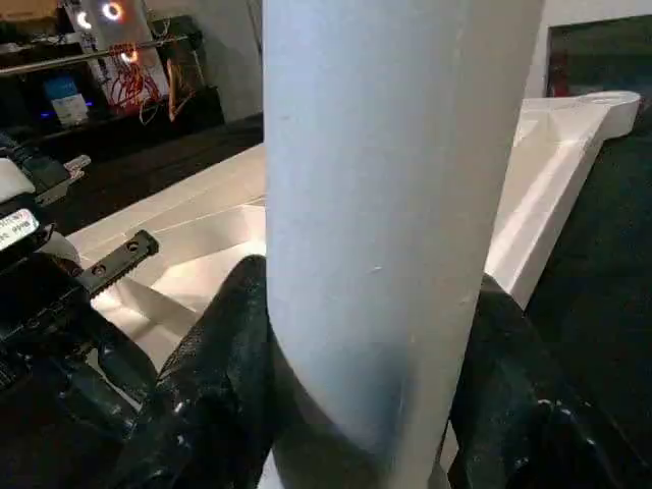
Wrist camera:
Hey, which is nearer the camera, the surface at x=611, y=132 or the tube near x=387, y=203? the tube near x=387, y=203
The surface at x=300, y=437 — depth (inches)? 3.1 inches
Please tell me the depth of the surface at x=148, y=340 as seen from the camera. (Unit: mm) 291 millimetres
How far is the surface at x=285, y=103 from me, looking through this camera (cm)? 5.6 centimetres
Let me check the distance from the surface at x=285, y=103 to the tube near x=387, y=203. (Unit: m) 0.020 metres
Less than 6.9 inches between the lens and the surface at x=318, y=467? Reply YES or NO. YES
